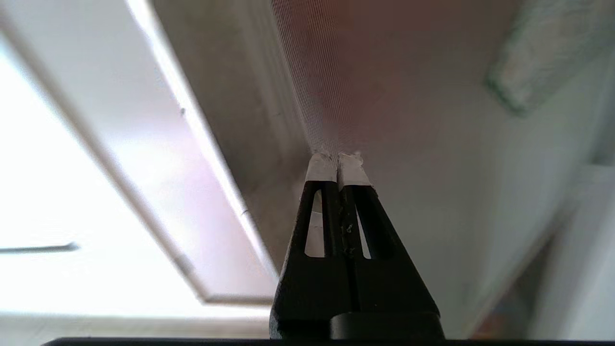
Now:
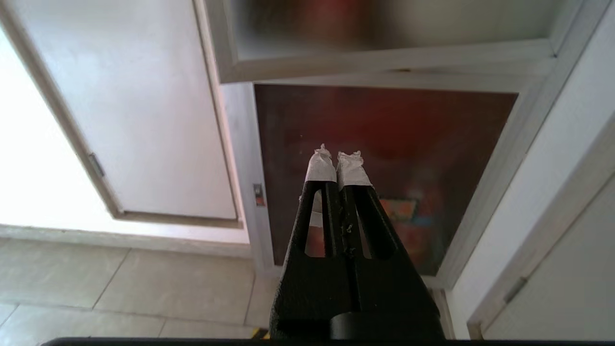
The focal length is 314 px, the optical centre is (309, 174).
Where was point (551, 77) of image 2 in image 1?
[590, 186]
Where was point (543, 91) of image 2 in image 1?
[585, 198]
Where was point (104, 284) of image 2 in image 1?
out of view
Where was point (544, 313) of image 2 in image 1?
out of view
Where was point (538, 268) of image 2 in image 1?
out of view
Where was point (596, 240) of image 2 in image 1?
out of view
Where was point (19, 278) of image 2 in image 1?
out of view
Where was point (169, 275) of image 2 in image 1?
out of view
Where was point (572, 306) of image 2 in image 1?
out of view
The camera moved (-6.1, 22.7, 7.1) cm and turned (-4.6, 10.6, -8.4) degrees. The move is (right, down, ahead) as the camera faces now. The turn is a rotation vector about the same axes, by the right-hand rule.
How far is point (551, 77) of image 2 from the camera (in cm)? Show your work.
Same point in image 1: (590, 186)
Lens distortion: small
Without the rotation = (590, 186) rotated by (4.6, -10.6, 8.4) degrees = (496, 193)
Shift in y = 193 - 77 = 116 px
Pixels from centre = 193 - 174 = 19 px
Depth = (focal length * move down - pixels from centre * move ahead) / shift = (314 * 22.7 - 19 * 7.1) / 116 = (7127.8 - 134.9) / 116 = 6992.9 / 116 = 60.3 cm
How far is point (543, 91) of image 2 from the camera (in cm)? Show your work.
Same point in image 1: (585, 198)
Lens distortion: small
Without the rotation = (585, 198) rotated by (4.6, -10.6, 8.4) degrees = (491, 202)
Shift in y = 202 - 91 = 111 px
Pixels from centre = 202 - 174 = 28 px
Depth = (focal length * move down - pixels from centre * move ahead) / shift = (314 * 22.7 - 28 * 7.1) / 111 = (7127.8 - 198.8) / 111 = 6929 / 111 = 62.4 cm
